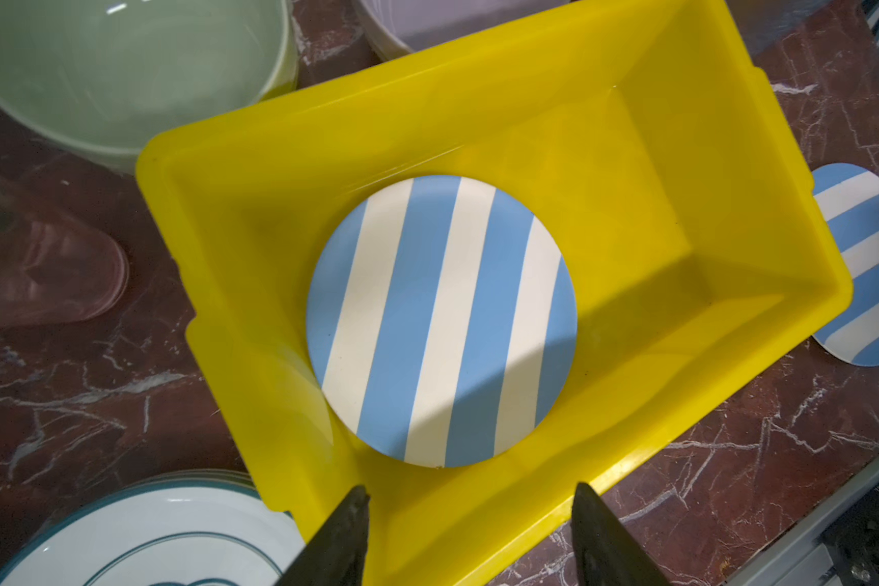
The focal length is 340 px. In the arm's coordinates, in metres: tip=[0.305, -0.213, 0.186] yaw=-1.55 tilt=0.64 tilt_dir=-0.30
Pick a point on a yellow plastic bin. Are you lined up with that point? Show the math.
Yellow plastic bin: at (235, 174)
Spot straight below the gripper: (416, 410)
Offset right in the picture: about -0.102 m
Offset up in the picture: about 0.126 m
Picture right, in the arm's axes = (cos(yaw), sin(yaw)) = (cos(-1.55), sin(-1.55)) = (0.021, -1.000)
Picture up, in the arm's axes = (-sin(yaw), cos(yaw)) = (1.000, 0.021)
Move = offset right * picture right + offset up * picture up = -0.102 * (0.021, -1.000) + 0.126 * (1.000, 0.021) = (0.124, 0.105) m
Goal = tip + move = (0.305, -0.213) + (0.124, 0.105) = (0.429, -0.108) m
Distance to move = sqrt(0.124^2 + 0.105^2) = 0.162 m
Lined up (within 0.02 m)? 0.162 >= 0.02, so no
